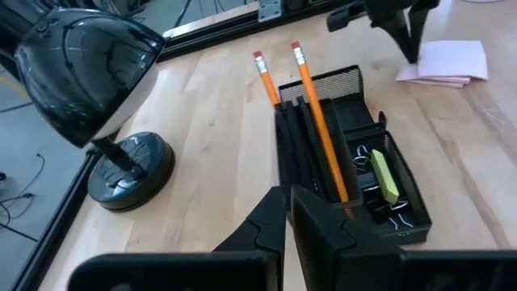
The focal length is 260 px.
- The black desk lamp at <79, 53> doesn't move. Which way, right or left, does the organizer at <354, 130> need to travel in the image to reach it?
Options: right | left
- left
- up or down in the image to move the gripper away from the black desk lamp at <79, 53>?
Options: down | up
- down
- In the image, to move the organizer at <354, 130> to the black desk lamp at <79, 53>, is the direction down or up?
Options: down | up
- up
